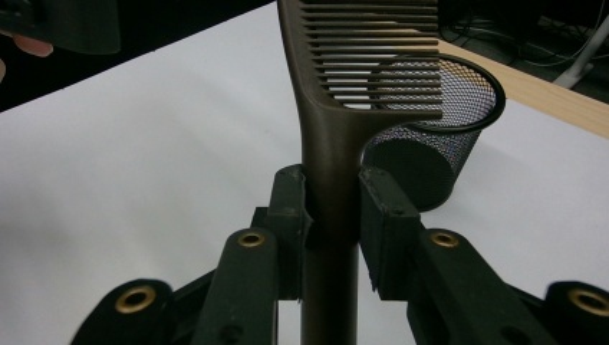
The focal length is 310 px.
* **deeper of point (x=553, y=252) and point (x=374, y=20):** point (x=553, y=252)
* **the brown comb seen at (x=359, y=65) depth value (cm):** 8.1
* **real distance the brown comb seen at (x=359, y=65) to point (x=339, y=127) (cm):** 1.8
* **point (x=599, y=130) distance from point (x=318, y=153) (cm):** 41.7
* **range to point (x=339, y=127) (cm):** 7.8
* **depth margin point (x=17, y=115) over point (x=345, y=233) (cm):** 28.7
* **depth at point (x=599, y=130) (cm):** 34.2
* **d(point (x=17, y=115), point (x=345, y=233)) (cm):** 46.3
